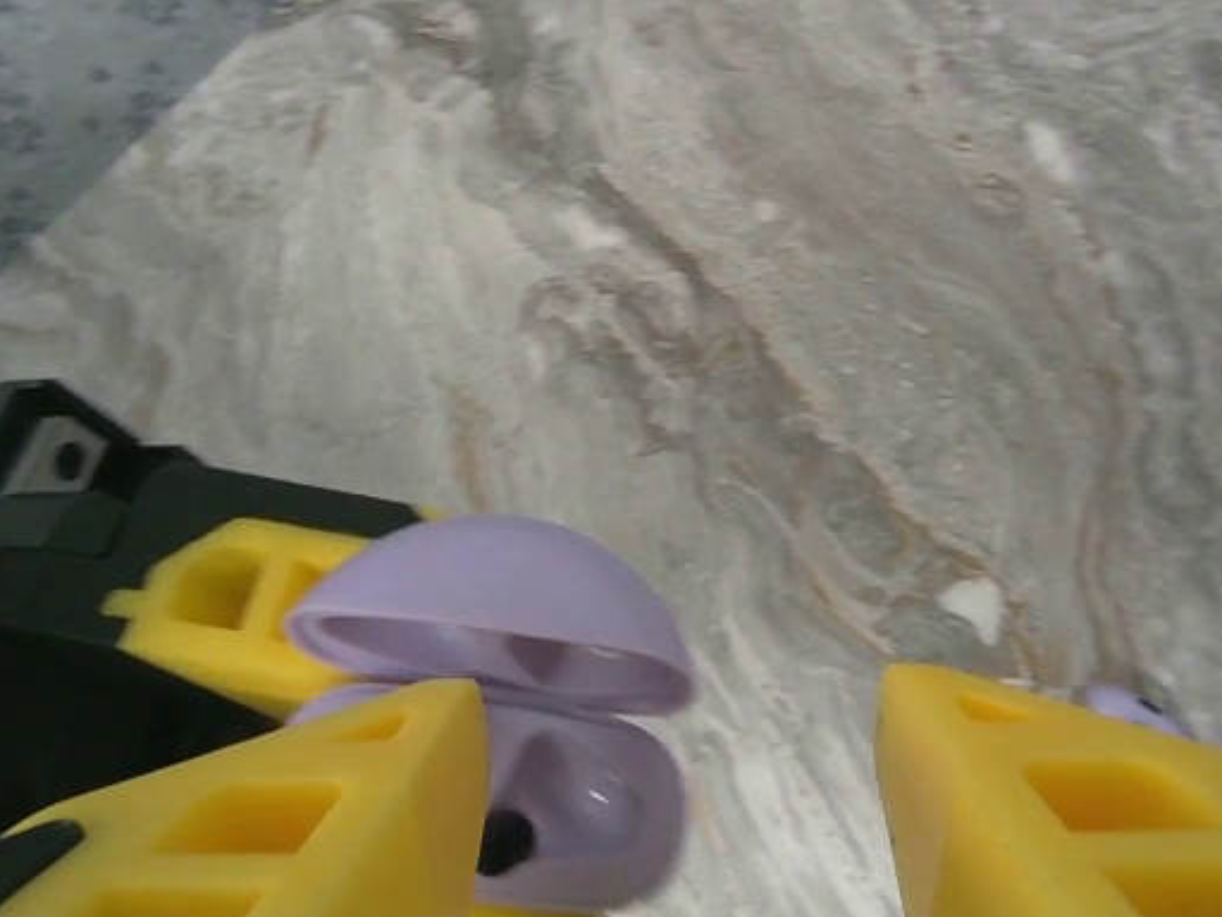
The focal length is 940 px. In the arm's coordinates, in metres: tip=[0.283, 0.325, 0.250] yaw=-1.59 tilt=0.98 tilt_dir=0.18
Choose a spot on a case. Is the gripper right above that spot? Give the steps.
Case: at (547, 803)
Going straight down, the gripper lands at: (898, 810)
Offset right in the image ≈ -0.021 m
Offset up in the image ≈ -0.007 m
Image right, in the arm's axes = (cos(yaw), sin(yaw)) = (cos(-1.59), sin(-1.59)) = (-0.019, -1.000)
Image up, in the arm's axes = (-sin(yaw), cos(yaw)) = (1.000, -0.019)
Move = offset right × image right + offset up × image up = -0.021 × (-0.019, -1.000) + (-0.007) × (1.000, -0.019) = (-0.007, 0.021) m
New position = tip + move = (0.283, 0.325) + (-0.007, 0.021) = (0.276, 0.346) m
Length of the move = √((-0.007)² + 0.021²) = 0.022 m
Lined up (within 0.02 m)? 0.022 ≥ 0.02, so no
